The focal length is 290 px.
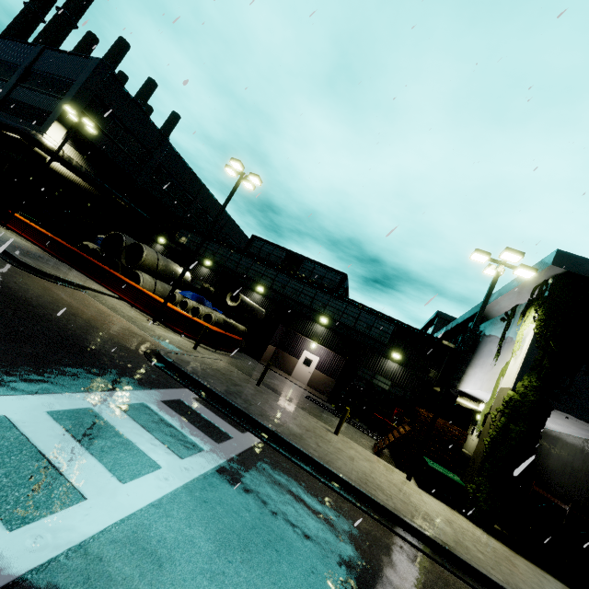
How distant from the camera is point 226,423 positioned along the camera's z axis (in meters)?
8.12

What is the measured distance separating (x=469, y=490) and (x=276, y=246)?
23.8m

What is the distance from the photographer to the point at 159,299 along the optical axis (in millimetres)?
16734

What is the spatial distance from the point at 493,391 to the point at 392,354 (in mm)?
8163

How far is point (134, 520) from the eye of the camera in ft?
11.9

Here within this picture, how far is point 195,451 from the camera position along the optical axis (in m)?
5.90

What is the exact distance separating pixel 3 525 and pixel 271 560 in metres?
3.20

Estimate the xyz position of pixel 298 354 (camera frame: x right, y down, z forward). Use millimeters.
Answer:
(352, 5130, 25062)

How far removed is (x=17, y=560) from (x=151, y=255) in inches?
797

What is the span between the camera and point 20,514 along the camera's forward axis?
2992mm

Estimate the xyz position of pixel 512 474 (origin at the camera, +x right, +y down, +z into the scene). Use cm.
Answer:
(772, 638, 1045)

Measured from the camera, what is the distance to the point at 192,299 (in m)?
21.3

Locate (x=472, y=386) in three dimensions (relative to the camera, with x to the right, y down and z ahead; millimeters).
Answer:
(10195, 5242, 16859)

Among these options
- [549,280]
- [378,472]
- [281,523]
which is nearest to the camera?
[281,523]

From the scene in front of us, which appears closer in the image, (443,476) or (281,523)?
(281,523)

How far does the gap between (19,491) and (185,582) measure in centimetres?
206

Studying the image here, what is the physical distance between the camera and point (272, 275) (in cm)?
2561

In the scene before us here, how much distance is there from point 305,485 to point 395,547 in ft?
7.34

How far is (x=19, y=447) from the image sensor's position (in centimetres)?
378

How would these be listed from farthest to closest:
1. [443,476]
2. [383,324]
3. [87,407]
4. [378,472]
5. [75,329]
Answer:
[383,324]
[443,476]
[378,472]
[75,329]
[87,407]

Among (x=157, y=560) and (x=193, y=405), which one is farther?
(x=193, y=405)

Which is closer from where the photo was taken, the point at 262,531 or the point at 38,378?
the point at 262,531

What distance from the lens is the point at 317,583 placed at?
4.20 metres
